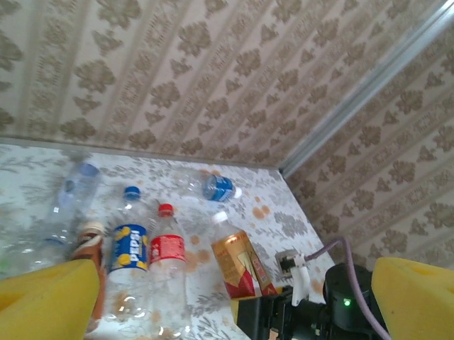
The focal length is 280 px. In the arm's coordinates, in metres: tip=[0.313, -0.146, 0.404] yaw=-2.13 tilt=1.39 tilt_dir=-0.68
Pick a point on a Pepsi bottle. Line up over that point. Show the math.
Pepsi bottle: pixel (129, 248)
Going straight down, the gripper lands: below the image
Gap right in the image ~ 0.013 m
Gap up in the image ~ 0.210 m
Image right, in the arm's axes = (cos(yaw), sin(yaw)) = (cos(-2.13), sin(-2.13)) = (-0.531, -0.848)
Image up, in the arm's axes = (-sin(yaw), cos(yaw)) = (0.848, -0.531)
Move = gap right * image right + gap up * image up = 0.013 * (-0.531, -0.848) + 0.210 * (0.848, -0.531) = (0.171, -0.123) m
New position = tip + move = (0.313, -0.146) + (0.171, -0.123) = (0.484, -0.269) m
Length of the move = sqrt(0.171**2 + (-0.123)**2) = 0.211 m
Lined up to begin with (within 0.02 m)? 0.211 >= 0.02, so no
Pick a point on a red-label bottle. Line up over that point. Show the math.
Red-label bottle: pixel (167, 248)
Going straight down, the gripper lands: below the image
Gap right in the image ~ 0.072 m
Gap up in the image ~ 0.229 m
Image right, in the arm's axes = (cos(yaw), sin(yaw)) = (cos(-2.13), sin(-2.13)) = (-0.531, -0.848)
Image up, in the arm's axes = (-sin(yaw), cos(yaw)) = (0.848, -0.531)
Move = gap right * image right + gap up * image up = 0.072 * (-0.531, -0.848) + 0.229 * (0.848, -0.531) = (0.156, -0.183) m
New position = tip + move = (0.313, -0.146) + (0.156, -0.183) = (0.469, -0.329) m
Length of the move = sqrt(0.156**2 + (-0.183)**2) = 0.240 m
Lined up to begin with (within 0.02 m)? 0.240 >= 0.02, so no
